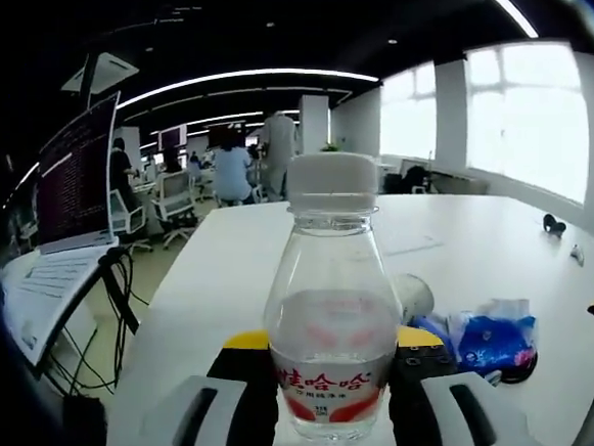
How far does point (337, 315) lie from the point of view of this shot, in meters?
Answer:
Point (337, 315) sits about 0.064 meters away.
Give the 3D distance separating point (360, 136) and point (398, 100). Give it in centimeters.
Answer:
166.6 centimeters or so.
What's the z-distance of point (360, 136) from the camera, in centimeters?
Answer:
499.8 centimeters.
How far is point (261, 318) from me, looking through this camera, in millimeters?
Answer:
About 310 millimeters from the camera.
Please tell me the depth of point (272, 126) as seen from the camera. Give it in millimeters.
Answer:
About 2393 millimeters.
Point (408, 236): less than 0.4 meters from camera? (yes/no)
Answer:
no
